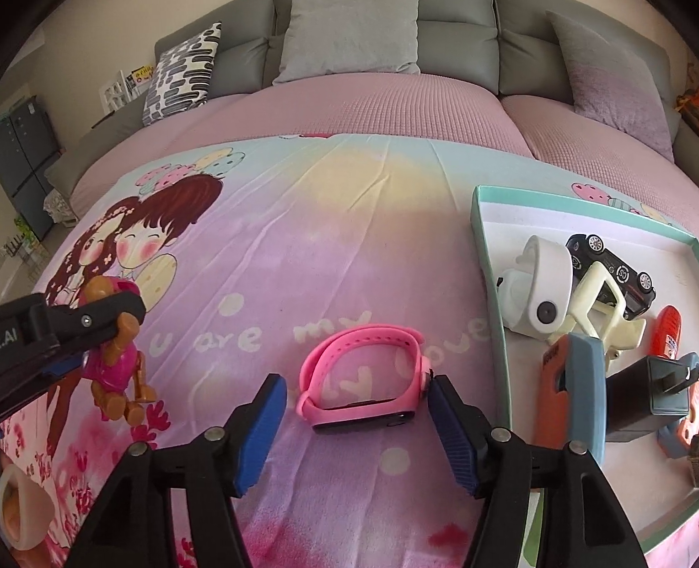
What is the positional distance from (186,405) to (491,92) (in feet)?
3.149

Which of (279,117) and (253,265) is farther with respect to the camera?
(279,117)

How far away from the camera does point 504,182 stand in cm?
21.7

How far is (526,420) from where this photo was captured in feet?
0.333

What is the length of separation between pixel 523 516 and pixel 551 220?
0.651 feet

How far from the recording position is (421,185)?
219 mm

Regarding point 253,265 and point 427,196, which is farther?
point 427,196

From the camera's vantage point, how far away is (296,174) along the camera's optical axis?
0.251 meters

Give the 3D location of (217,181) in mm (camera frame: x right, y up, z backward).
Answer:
(-144, 115, -271)

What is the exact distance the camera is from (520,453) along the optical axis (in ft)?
0.193

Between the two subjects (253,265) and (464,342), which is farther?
(253,265)

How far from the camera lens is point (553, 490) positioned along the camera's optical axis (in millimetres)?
47

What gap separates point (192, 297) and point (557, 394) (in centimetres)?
22.2

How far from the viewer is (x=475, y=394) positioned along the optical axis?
0.386 ft

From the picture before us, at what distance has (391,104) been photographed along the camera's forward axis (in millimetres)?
388

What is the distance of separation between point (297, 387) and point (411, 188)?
0.569 ft

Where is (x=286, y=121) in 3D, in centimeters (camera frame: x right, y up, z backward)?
(-10.2, 26.4, -39.4)

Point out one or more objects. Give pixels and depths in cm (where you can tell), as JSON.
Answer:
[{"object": "pink wristband", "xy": [360, 375], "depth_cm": 13.3}, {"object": "black toy car", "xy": [610, 266]}, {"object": "pink mattress", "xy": [373, 105], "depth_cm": 38.8}, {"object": "grey sofa", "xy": [459, 9]}, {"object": "teal-rimmed tray", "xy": [481, 220]}, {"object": "white strap", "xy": [539, 283], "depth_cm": 9.9}]
